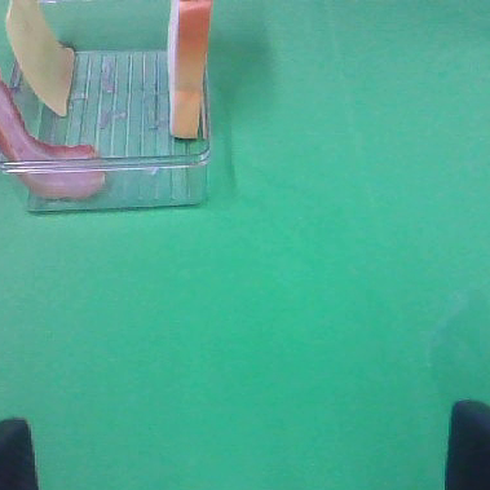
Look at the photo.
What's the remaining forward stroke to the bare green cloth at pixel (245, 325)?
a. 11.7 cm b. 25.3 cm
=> b
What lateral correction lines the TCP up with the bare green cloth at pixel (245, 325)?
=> Right: 1.3 cm
